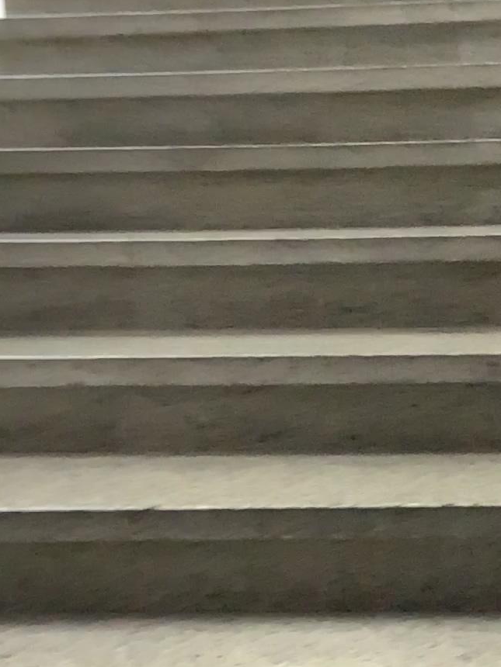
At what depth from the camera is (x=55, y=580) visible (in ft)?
5.46

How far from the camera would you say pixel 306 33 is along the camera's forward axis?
302 centimetres

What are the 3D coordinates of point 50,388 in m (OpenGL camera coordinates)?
(-0.31, -0.09, -1.92)

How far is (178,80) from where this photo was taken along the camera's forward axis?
2.92 meters

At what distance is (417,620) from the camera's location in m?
1.61

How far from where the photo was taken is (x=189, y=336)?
213cm

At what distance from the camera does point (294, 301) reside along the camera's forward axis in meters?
2.17

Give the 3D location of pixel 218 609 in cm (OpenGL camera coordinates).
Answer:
(-4, -37, -164)

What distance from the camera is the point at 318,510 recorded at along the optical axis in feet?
5.36

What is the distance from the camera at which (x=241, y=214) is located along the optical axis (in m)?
2.33

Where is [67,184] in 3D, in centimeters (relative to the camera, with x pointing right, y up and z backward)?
(-36, 29, -251)

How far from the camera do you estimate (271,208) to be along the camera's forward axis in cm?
234
